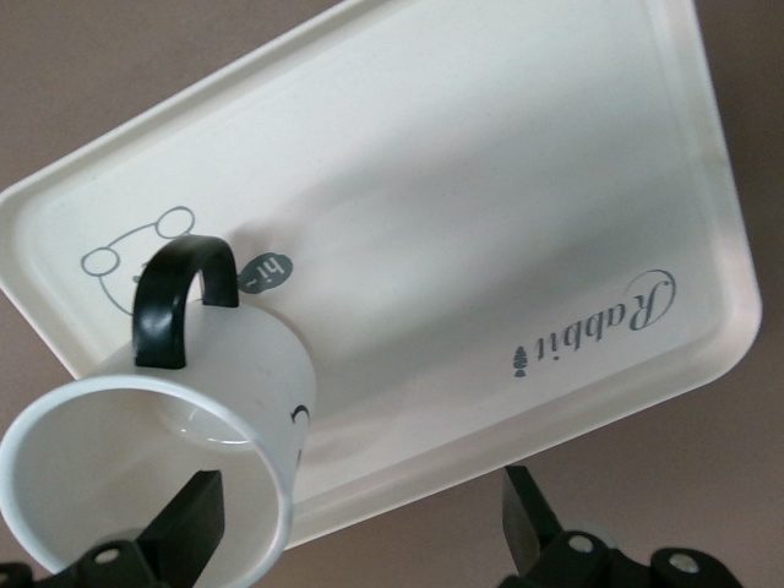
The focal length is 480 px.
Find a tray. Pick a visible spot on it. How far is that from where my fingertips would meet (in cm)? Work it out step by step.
Where the fingertips would meet: at (366, 478), depth: about 16.4 cm
Tray: at (490, 184), depth: about 20.7 cm
Forward = object depth - fingertip depth = 20.7 - 16.4 = 4.3 cm
Right of the fingertips: about 5.2 cm
Down from the fingertips: about -11.2 cm
Distance = sqrt(forward^2 + right^2 + down^2) = sqrt(4.3^2 + 5.2^2 + (-11.2)^2) = 13.1 cm
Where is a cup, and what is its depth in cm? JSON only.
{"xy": [245, 368], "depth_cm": 17.2}
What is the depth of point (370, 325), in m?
0.228
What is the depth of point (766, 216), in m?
0.214
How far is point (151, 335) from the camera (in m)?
0.148
